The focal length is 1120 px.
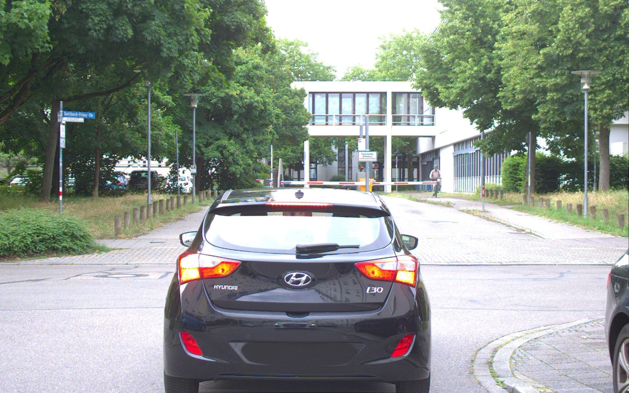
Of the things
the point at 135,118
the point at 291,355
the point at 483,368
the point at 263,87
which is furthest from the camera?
the point at 263,87

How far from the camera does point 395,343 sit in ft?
22.9

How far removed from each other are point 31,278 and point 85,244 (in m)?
5.11

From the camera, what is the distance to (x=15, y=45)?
81.2 feet

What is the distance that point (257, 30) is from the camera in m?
33.5

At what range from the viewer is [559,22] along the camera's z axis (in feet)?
134

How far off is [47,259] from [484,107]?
27.8m

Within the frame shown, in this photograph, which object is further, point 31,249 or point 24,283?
point 31,249

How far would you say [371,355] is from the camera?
6895 mm

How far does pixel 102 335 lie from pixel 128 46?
21.4m

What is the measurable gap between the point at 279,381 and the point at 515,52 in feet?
117

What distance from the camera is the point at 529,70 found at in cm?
4079

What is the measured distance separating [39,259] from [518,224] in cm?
1527

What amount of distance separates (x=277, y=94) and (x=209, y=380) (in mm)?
50738

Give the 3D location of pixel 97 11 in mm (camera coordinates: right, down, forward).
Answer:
(-4965, -4154, 25986)

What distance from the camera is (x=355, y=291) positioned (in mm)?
6886

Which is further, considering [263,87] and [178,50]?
[263,87]

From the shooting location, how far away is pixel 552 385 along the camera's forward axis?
844 centimetres

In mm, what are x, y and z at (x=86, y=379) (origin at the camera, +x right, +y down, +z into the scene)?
(-1737, 1426, 8633)

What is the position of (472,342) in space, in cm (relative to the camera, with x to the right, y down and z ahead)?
(157, 145, 1094)

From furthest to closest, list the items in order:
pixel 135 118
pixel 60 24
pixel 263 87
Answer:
pixel 263 87, pixel 135 118, pixel 60 24

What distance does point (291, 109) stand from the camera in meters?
61.6

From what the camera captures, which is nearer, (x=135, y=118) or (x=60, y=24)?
(x=60, y=24)
